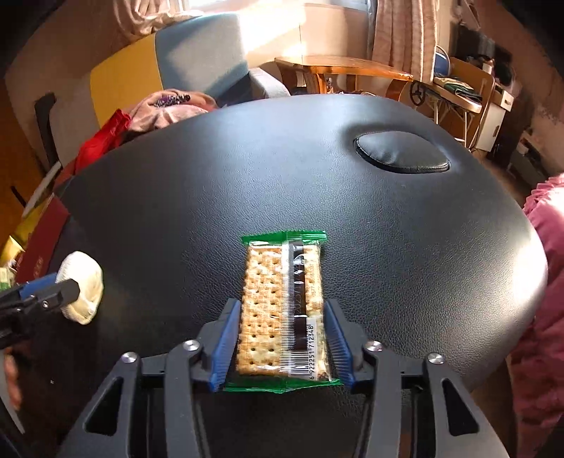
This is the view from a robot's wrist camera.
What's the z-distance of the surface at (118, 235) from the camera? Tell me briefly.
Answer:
I'd estimate 7.9 in.
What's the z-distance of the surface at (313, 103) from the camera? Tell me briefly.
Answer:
I'd estimate 14.5 in.
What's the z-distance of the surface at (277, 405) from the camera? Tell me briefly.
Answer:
I'd estimate 4.2 in.
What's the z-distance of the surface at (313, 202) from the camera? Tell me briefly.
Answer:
I'd estimate 7.9 in.
